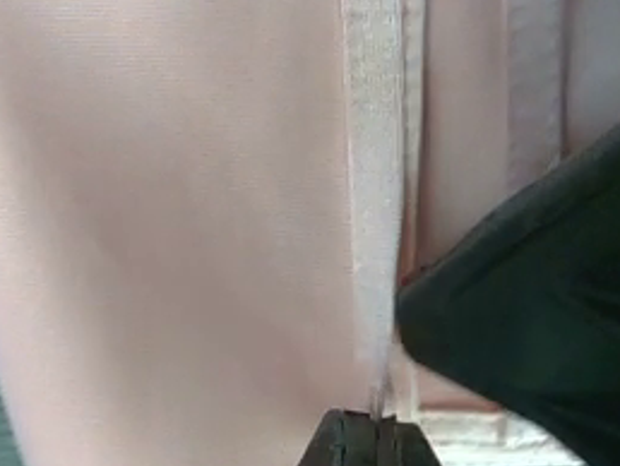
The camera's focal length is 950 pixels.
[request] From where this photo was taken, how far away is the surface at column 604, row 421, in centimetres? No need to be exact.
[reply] About 11 cm.
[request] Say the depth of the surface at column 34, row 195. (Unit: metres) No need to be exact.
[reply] It's roughly 0.13 m from the lens.
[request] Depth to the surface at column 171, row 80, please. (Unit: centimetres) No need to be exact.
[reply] 13 cm or so.
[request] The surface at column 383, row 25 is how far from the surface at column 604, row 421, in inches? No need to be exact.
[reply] approx 2 in
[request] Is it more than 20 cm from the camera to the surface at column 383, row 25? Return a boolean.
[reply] False
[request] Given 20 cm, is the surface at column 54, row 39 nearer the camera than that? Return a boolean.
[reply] True
